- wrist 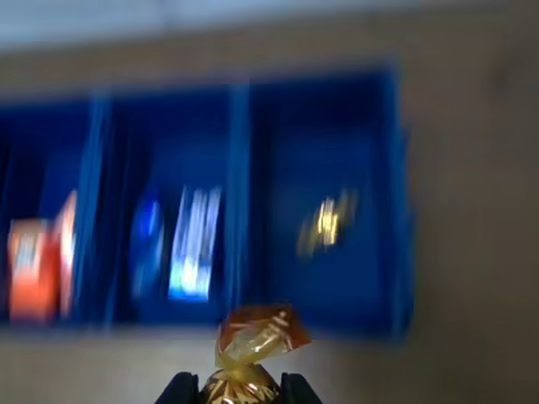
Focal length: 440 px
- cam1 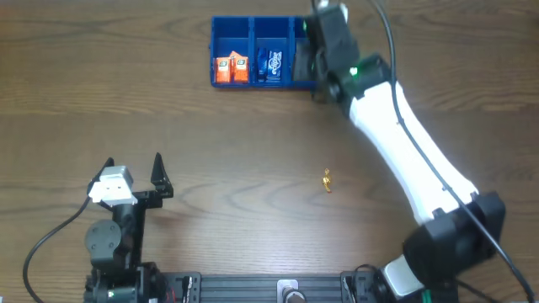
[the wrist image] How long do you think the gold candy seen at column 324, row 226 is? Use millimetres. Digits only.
63

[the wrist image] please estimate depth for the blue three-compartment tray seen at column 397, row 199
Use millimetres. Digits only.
246

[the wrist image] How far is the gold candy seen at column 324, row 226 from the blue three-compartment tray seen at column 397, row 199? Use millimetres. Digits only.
87

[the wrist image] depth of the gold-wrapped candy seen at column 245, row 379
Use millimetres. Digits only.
90

